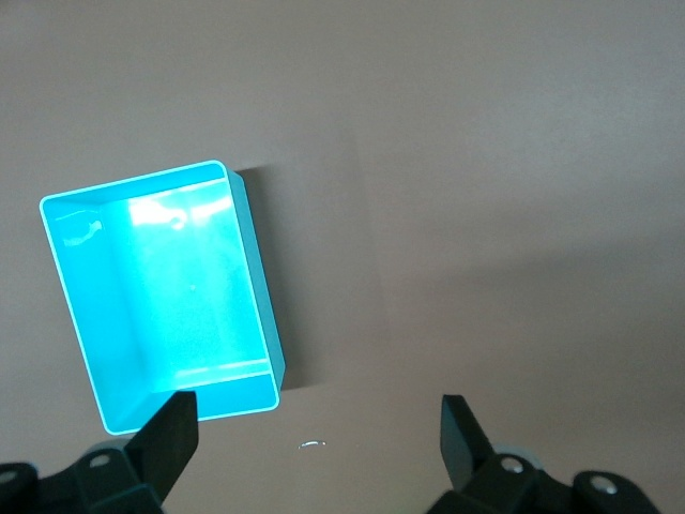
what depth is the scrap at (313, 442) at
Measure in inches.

25.6 inches

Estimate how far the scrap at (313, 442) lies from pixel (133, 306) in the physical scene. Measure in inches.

13.8 inches

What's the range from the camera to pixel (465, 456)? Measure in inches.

4.7 inches

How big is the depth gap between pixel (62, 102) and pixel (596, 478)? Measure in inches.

19.4 inches

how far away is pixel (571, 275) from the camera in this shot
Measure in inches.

23.6 inches

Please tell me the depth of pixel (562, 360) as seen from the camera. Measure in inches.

24.3 inches

